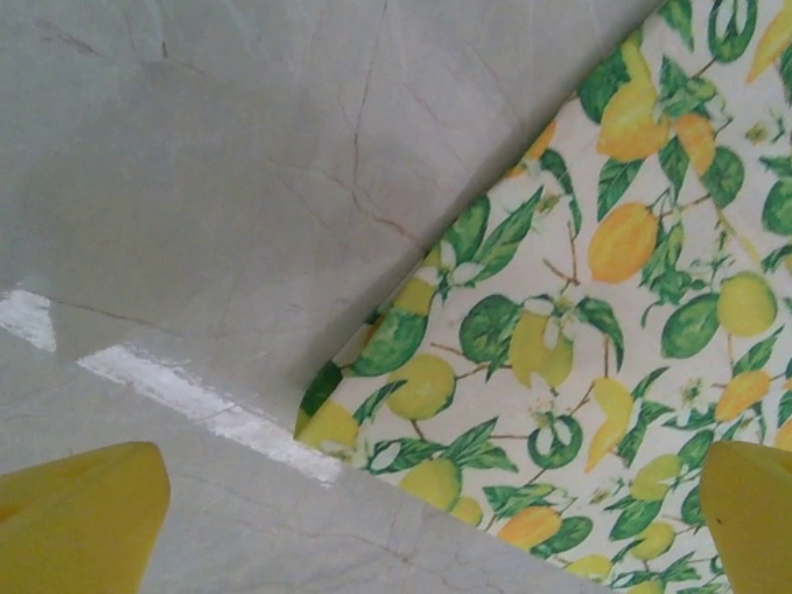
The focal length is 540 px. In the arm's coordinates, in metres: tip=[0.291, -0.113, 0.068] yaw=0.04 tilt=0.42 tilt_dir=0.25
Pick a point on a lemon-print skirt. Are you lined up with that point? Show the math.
Lemon-print skirt: at (650, 297)
Spot straight below the gripper: (361, 355)
Offset right in the picture ~ 0.090 m
Offset up in the picture ~ -0.001 m
Picture right, in the arm's axes = (cos(yaw), sin(yaw)) = (cos(0.04), sin(0.04)) = (0.999, 0.040)
Picture up, in the arm's axes = (-sin(yaw), cos(yaw)) = (-0.040, 0.999)
Move = offset right * picture right + offset up * picture up = 0.090 * (0.999, 0.040) + (-0.001) * (-0.040, 0.999) = (0.090, 0.003) m
Goal = tip + move = (0.291, -0.113) + (0.090, 0.003) = (0.381, -0.110) m
Distance to move = sqrt(0.090**2 + 0.003**2) = 0.090 m
Lined up (within 0.02 m)? 0.090 >= 0.02, so no
